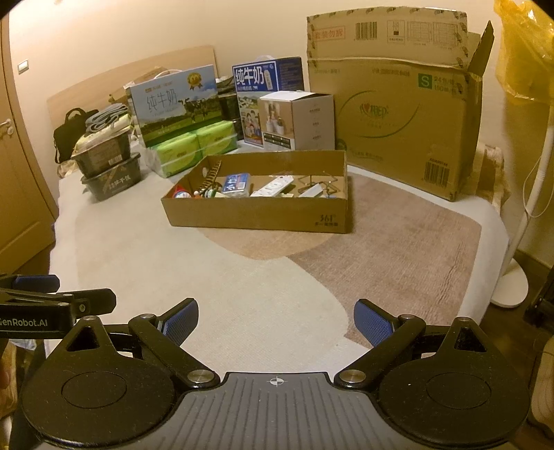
How far apart, point to point, are the white power strip at column 274, row 185 and pixel column 408, row 246 in m?
0.287 m
Looking at this photo, what's the depth of the blue-labelled packet at column 236, row 182 in m?
0.530 m
Say which is more distant from the camera: pixel column 445, row 93 or pixel column 467, row 157.
Pixel column 467, row 157
